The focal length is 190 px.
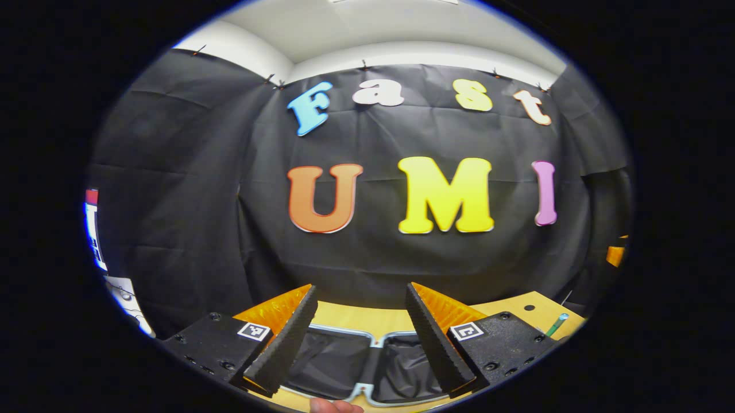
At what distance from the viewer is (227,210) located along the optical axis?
0.613 meters

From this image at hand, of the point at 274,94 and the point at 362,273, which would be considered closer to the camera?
the point at 362,273

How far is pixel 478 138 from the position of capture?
552mm

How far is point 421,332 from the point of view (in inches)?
3.49

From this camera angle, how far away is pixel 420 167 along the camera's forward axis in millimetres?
580

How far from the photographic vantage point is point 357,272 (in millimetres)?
602

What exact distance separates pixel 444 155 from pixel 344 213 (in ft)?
1.384

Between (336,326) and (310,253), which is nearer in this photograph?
(336,326)

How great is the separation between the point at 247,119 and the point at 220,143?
0.220 meters

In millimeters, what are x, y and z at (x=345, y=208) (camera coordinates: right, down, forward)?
(-73, -1, 631)

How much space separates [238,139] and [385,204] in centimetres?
76.3

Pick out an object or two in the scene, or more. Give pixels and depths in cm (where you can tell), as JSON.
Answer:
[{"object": "wooden table", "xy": [356, 315], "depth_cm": 52.1}, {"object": "suitcase", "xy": [367, 367]}, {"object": "white ceiling", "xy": [390, 28]}]

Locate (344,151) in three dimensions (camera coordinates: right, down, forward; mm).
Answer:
(-83, -248, 664)

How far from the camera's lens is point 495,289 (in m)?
0.498

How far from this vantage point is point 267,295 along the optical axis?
0.638m

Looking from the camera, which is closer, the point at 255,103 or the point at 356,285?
the point at 356,285

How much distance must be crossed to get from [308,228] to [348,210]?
0.173 meters

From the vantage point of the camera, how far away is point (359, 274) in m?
0.600
